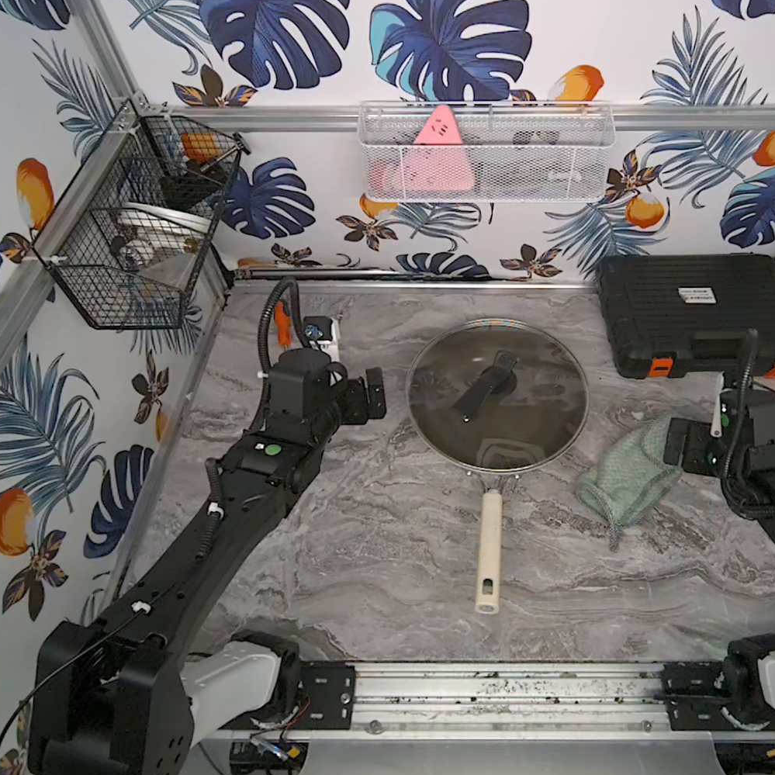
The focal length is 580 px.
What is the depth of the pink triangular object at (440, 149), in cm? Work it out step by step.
Opposite edges: (440, 106), (440, 192)
Real size: about 13.1 cm
Size in pixels = 192 - 106 = 86 px
Depth = focal length * real size / size in pixels = 580 * 13.1 / 86 = 88.3 cm
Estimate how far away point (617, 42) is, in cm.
87.4
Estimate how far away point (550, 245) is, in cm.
119.6
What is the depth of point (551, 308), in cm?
120.6
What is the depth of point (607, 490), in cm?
92.8
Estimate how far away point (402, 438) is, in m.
1.011
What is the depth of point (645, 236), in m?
1.176
